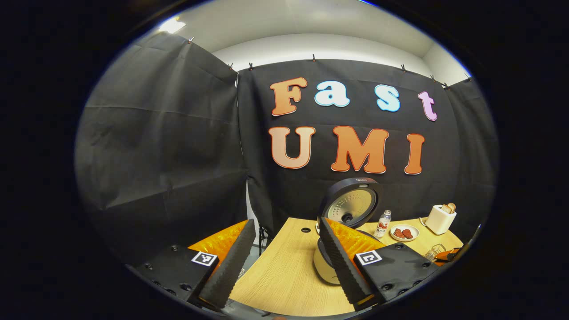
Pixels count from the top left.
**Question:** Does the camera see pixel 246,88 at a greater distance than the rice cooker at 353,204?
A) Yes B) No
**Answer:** A

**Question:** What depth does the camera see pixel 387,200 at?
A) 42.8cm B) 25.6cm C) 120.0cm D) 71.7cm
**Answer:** D

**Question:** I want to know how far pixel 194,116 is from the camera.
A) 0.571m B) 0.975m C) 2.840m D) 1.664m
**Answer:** A

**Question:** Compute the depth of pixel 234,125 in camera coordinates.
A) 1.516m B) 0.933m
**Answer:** B

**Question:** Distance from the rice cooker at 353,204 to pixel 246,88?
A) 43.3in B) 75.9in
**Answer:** A

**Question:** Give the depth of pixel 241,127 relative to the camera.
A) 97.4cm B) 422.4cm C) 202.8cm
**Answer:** A

